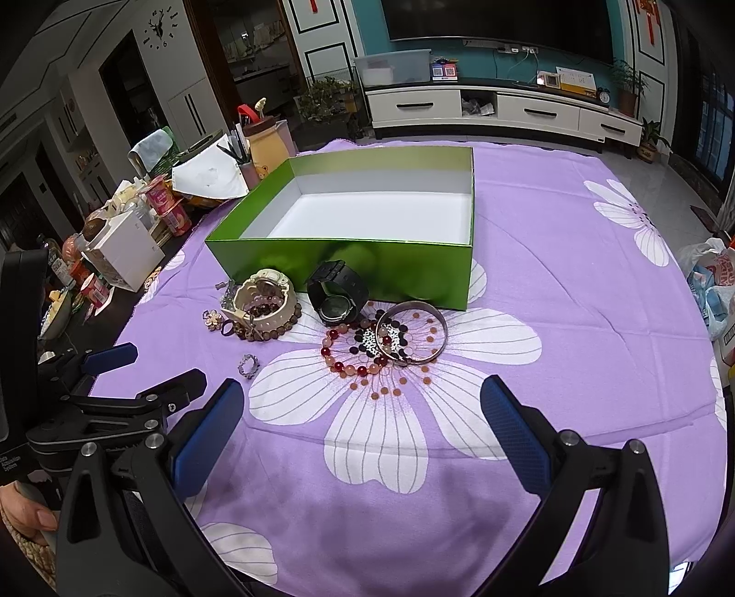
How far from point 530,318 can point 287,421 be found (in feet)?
0.74

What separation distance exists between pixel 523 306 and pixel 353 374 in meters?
0.17

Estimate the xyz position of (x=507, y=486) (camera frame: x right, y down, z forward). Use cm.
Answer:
(9.8, 12.7, 14.1)

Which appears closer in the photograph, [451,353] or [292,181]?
[451,353]

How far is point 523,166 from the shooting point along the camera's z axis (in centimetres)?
39.3

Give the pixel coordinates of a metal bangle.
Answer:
[411, 333]

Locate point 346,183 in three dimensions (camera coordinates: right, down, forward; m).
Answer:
(-0.025, -0.174, 0.402)

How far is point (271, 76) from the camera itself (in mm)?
2612

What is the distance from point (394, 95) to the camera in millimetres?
1454

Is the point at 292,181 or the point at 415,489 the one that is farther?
the point at 292,181

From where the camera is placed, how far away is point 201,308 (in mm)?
318

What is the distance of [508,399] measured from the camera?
8.8cm

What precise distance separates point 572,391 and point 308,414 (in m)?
0.21

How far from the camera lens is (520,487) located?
5.41 inches

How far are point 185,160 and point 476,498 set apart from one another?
79.0cm

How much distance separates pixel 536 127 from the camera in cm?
134.2

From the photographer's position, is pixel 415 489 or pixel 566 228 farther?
pixel 566 228

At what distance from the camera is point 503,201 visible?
336 mm
